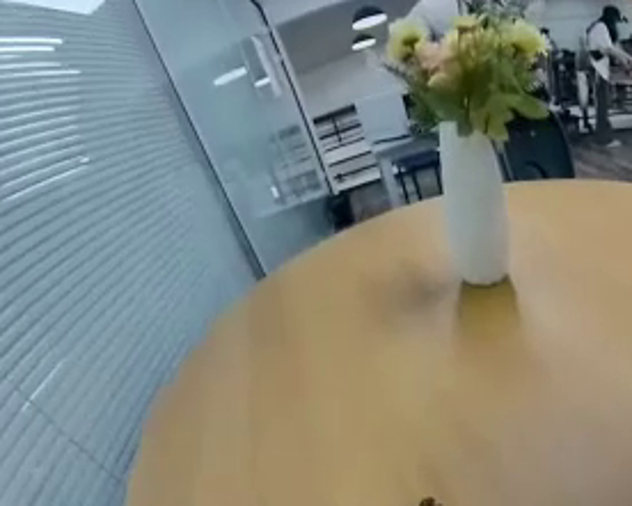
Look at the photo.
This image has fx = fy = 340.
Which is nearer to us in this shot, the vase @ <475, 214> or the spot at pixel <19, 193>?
the vase @ <475, 214>
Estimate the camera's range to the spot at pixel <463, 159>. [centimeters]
Depth: 36.7 cm.
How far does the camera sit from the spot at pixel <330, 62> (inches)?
Around 190.3 in.
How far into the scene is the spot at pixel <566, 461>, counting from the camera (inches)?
6.9 in.
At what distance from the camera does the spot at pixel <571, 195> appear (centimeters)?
Its depth is about 58.9 cm.
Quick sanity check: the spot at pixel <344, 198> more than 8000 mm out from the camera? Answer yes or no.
No
